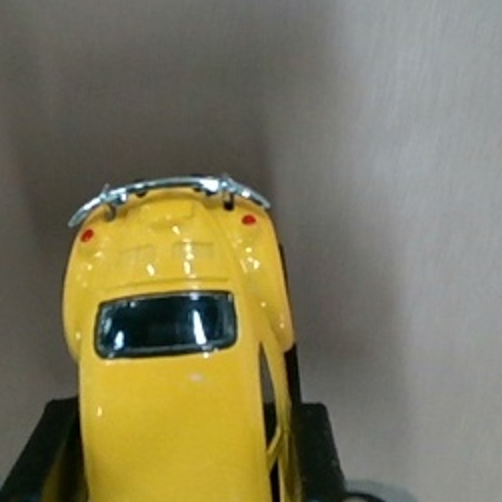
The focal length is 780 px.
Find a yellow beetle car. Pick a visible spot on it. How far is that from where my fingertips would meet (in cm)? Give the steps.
Where the fingertips would meet: at (185, 443), depth ≈ 16.4 cm
Yellow beetle car: at (177, 307), depth ≈ 13.9 cm
Ahead = object depth - fingertip depth = 13.9 - 16.4 = -2.5 cm
Right of the fingertips ≈ 0.0 cm
Down from the fingertips ≈ -3.4 cm
Total distance = sqrt(ahead^2 + right^2 + down^2) = sqrt((-2.5)^2 + 0.0^2 + (-3.4)^2) = 4.2 cm
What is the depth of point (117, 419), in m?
0.137
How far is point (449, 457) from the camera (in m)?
0.180
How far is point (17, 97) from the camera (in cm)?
16.7
